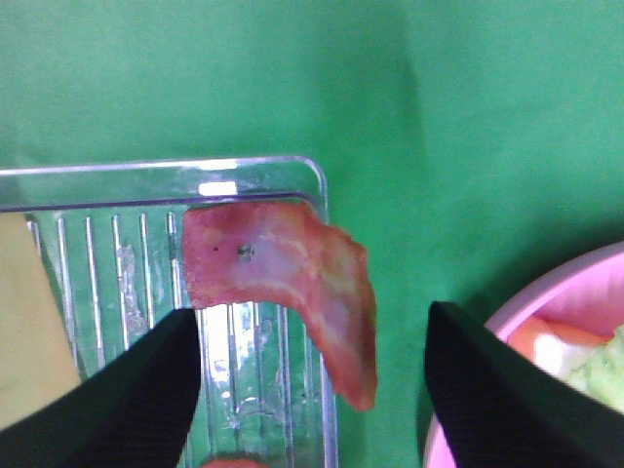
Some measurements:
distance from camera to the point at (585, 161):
0.205 m.
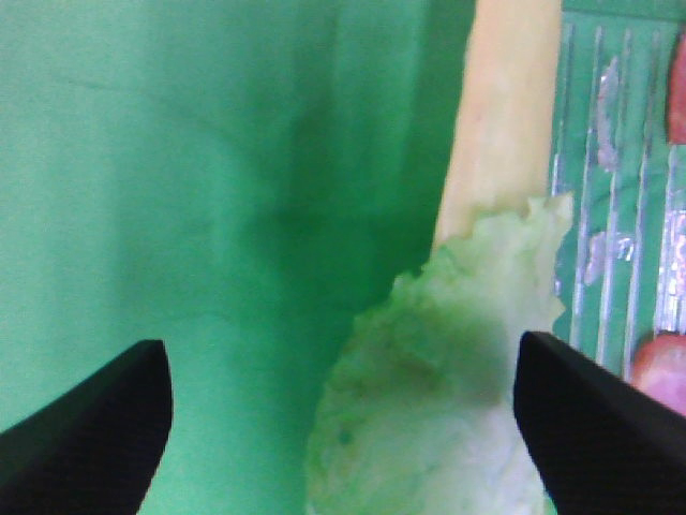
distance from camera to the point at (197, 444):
0.174 m.
